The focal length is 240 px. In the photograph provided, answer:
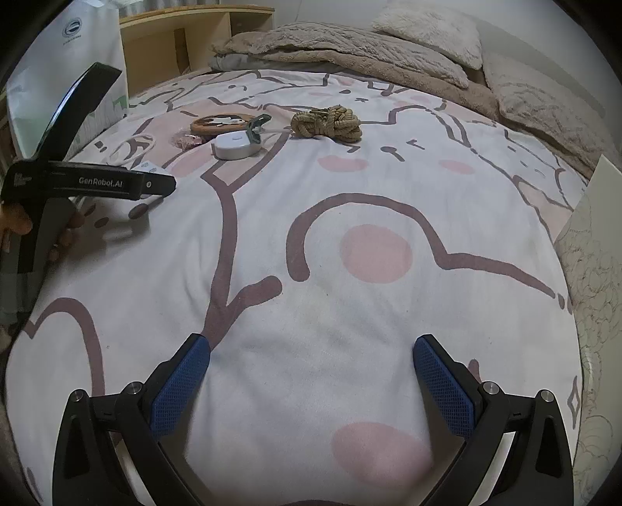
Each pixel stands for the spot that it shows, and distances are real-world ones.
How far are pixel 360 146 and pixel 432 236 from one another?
0.138m

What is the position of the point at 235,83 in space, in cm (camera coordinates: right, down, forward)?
(-19.0, -45.1, 43.5)

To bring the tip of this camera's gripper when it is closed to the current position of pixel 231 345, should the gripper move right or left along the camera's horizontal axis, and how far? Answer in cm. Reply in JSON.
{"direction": "left", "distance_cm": 3.8}

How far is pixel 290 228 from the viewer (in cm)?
14.6

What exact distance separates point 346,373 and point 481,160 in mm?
295

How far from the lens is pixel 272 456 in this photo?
7.0 cm

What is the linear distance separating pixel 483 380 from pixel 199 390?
0.130 meters

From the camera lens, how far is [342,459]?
0.228 ft

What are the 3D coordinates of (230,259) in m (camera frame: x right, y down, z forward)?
(-0.047, -0.005, 0.131)

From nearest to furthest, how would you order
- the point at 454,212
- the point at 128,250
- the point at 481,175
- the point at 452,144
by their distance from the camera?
1. the point at 128,250
2. the point at 454,212
3. the point at 481,175
4. the point at 452,144

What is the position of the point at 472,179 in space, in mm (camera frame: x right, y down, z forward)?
(161, -90, 191)

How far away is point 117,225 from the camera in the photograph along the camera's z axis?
0.151 meters

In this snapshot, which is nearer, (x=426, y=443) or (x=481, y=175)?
(x=426, y=443)

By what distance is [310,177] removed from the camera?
18.4 centimetres

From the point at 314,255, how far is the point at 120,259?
13.6cm

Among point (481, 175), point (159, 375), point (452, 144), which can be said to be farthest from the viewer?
point (452, 144)

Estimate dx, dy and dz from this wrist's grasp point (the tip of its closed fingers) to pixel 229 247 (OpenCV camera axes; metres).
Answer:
(-0.051, -0.049, 0.007)

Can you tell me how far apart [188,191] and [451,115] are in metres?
0.458

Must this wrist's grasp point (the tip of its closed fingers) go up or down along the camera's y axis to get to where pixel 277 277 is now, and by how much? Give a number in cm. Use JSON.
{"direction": "up", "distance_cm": 3.2}

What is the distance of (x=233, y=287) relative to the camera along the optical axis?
11.9cm

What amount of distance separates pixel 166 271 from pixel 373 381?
12.6cm

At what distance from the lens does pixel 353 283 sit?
0.394 feet

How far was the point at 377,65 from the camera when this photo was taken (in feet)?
1.534

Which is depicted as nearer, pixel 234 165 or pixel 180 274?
pixel 180 274

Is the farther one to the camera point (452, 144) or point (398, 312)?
point (452, 144)

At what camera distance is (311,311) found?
111 millimetres

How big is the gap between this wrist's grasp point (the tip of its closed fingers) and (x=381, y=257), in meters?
0.056
